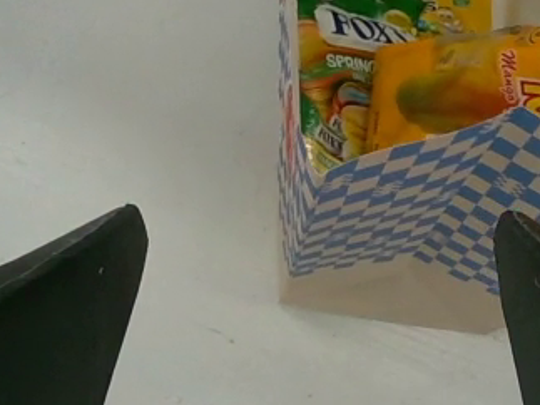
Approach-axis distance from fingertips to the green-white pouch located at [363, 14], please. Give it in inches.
11.2
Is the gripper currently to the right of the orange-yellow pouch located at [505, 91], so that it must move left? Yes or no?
No.
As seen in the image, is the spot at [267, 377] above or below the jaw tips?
Below.
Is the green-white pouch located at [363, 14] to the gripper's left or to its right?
right
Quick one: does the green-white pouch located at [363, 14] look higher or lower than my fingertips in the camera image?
Higher.
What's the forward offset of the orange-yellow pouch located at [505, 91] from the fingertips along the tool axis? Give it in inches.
7.4
